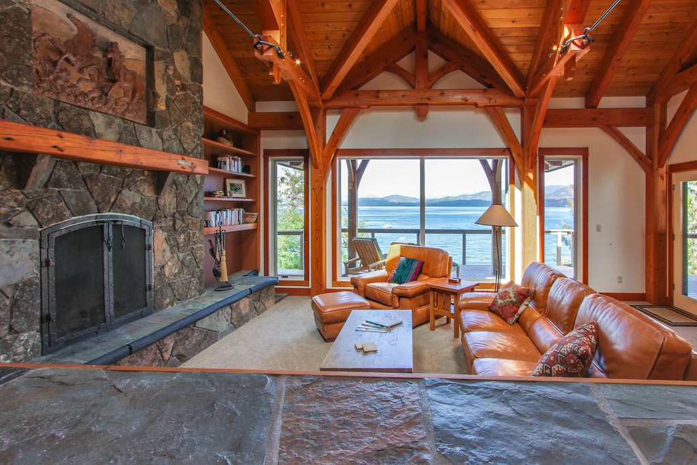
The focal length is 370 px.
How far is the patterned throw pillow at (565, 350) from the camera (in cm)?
180.5
